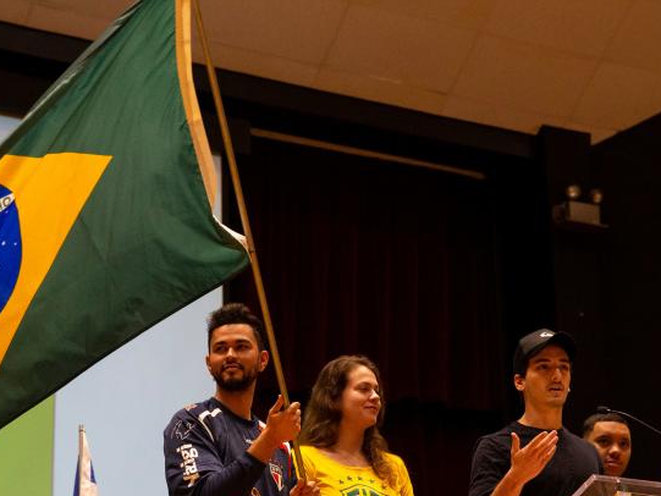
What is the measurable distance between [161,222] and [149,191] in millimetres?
93

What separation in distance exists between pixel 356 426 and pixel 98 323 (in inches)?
42.2

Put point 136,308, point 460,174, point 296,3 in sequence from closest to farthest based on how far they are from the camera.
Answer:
point 136,308
point 296,3
point 460,174

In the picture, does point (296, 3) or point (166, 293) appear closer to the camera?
point (166, 293)

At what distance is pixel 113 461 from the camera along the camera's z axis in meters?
6.31

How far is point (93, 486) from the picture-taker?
4740 mm

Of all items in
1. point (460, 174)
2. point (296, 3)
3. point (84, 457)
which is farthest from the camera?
point (460, 174)

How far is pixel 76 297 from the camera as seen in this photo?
10.3ft

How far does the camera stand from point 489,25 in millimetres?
7527

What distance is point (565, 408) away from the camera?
300 inches

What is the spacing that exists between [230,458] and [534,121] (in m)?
4.94

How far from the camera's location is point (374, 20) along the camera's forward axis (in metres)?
7.37

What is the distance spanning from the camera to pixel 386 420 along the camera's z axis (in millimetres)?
8095

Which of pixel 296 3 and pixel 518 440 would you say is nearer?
pixel 518 440

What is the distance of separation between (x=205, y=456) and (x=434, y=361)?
4859 mm

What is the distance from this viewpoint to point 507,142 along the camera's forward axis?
8.14 metres

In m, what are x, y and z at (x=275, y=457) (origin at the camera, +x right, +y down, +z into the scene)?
(-0.13, 0.51, 3.62)

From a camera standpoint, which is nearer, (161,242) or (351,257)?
(161,242)

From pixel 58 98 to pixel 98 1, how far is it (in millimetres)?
3667

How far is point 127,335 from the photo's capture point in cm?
309

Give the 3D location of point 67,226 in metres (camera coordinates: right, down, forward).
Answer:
(-0.57, -0.05, 3.23)

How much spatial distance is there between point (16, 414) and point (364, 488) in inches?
42.7

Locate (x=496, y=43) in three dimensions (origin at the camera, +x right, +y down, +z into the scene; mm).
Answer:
(848, -1043, 7634)
